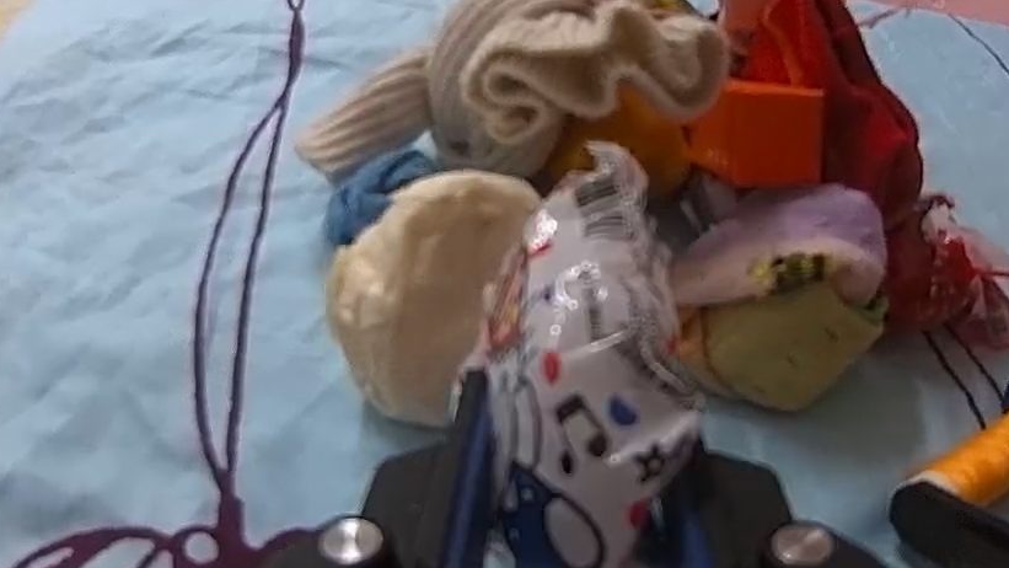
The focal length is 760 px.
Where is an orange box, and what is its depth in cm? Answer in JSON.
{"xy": [762, 133], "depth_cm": 18.2}
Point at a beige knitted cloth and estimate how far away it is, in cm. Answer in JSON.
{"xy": [537, 44], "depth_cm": 17.0}
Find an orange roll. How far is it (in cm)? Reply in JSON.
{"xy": [988, 466], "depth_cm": 16.0}
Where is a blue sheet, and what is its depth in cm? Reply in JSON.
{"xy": [73, 371], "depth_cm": 15.7}
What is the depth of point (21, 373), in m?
0.153
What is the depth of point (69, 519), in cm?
13.1
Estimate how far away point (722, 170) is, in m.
0.189
